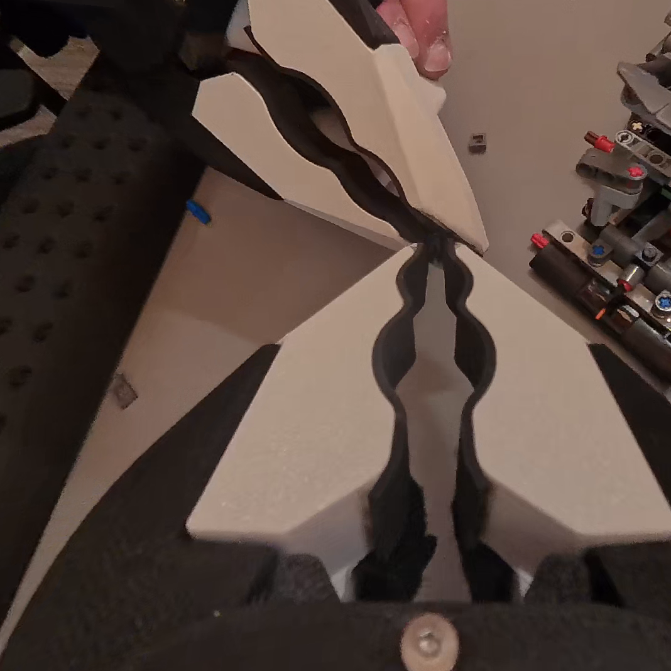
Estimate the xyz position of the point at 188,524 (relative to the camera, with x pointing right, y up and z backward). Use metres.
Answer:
(-0.017, -0.023, -0.071)

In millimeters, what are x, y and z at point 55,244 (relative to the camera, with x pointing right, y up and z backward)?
(-135, 49, -284)

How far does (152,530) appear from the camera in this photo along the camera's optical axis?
0.071m

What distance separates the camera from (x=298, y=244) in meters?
0.257

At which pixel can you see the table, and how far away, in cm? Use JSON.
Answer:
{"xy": [551, 32], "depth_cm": 24.5}

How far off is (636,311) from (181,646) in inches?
7.17

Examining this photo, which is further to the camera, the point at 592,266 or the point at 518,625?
the point at 592,266

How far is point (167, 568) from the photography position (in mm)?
67

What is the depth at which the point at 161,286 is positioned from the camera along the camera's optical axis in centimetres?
27.8

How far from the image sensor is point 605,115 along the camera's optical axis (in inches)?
8.55

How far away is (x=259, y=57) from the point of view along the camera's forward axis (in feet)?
0.537

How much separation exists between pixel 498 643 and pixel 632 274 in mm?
163

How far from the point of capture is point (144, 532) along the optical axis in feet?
0.234

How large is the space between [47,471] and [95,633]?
212 mm

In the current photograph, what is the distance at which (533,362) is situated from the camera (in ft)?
0.281
